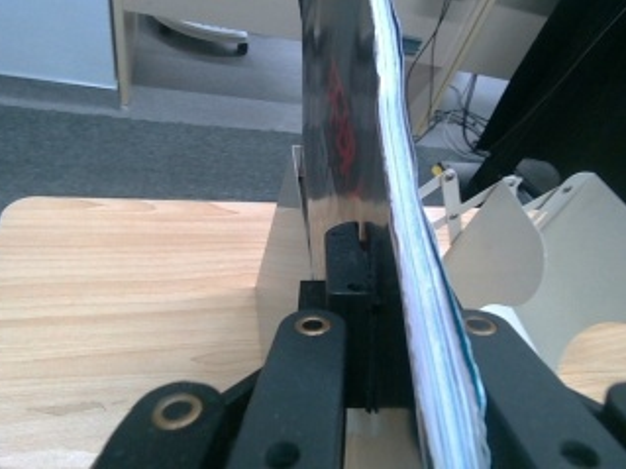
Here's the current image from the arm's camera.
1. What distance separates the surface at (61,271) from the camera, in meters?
0.374
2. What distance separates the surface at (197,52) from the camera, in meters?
1.887
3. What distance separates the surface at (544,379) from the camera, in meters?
0.059
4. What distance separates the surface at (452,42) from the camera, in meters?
1.565
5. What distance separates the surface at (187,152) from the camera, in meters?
1.457
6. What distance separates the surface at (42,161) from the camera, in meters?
1.276
